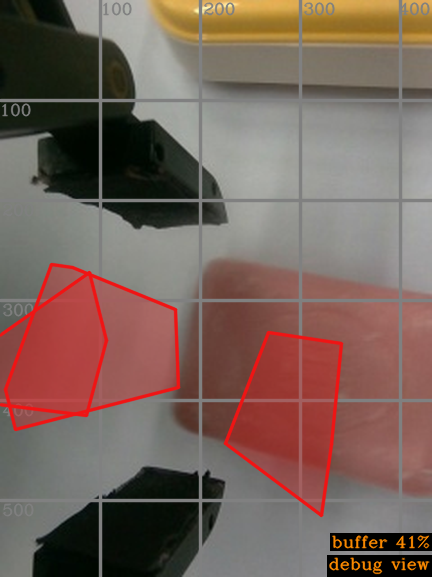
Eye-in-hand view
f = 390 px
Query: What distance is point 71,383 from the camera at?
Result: about 5.9 inches
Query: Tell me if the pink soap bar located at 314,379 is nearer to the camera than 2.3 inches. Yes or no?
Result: no
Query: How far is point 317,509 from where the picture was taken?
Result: about 4.8 inches
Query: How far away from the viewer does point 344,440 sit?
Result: about 3.9 inches
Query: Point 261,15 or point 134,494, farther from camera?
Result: point 261,15
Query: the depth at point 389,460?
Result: about 3.8 inches
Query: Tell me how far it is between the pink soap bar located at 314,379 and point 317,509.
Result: about 2.1 inches
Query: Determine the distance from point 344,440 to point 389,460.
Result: about 0.5 inches
